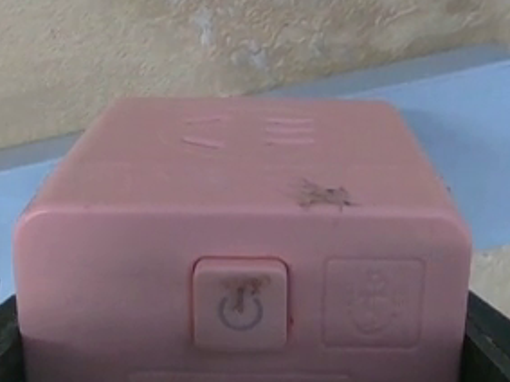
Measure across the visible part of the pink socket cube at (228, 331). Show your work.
Actual size ≈ 5.5 cm
Edges: (22, 331), (462, 331)
Size in the image = 462 - 22 = 440 px
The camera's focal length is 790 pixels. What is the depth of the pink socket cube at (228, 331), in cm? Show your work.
Depth = focal length · actual size / size in the image = 790 · 5.5 / 440 = 9.9 cm
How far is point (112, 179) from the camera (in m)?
0.104
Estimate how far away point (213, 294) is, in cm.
9.4
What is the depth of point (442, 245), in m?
0.095
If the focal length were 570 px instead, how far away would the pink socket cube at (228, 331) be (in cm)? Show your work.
Depth = focal length · actual size / size in the image = 570 · 5.5 / 440 = 7.1 cm
